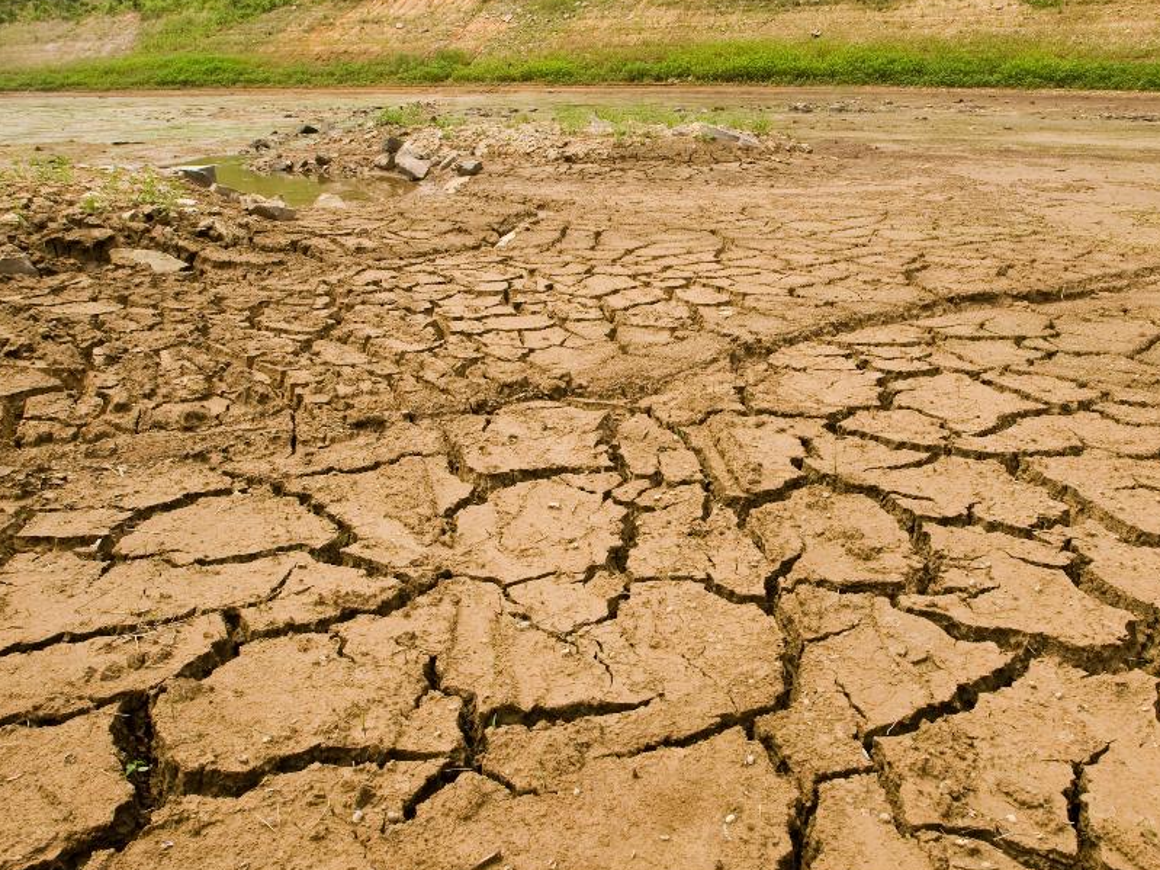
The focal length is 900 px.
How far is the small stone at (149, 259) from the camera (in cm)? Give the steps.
Endpoints: (109, 252), (187, 268)
Actual span: about 39.8 cm
Apparent span = sqrt((187 - 109)^2 + (268 - 252)^2) = 80 px
Depth = focal length * actual span / apparent span = 900 * 39.8 / 80 = 447.8 cm
